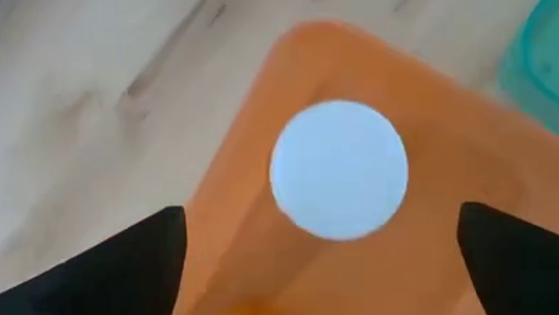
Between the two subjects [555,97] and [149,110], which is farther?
[149,110]

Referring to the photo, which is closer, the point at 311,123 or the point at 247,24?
the point at 311,123

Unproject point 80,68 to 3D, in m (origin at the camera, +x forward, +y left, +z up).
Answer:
(0.252, 0.111, 0.050)

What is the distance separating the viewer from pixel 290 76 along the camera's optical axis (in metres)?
0.225

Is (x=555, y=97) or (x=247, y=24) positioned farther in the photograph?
(x=247, y=24)

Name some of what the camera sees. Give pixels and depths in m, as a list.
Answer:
- white-capped bottle (337, 166): 0.151 m

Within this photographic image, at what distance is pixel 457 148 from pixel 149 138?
0.156m

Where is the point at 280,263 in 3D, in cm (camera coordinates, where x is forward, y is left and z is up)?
(23.2, 0.0, -5.4)

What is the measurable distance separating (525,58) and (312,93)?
9.7 centimetres

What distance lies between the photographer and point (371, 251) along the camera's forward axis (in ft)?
0.727

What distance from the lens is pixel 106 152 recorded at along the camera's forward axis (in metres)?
0.252

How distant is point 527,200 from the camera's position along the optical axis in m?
0.205

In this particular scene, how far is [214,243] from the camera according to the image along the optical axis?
239 millimetres

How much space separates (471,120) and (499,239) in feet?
0.432

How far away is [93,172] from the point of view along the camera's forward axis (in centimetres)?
25.4

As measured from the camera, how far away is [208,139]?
0.780ft

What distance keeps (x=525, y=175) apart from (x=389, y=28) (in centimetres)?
9.1

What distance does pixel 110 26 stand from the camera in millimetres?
246
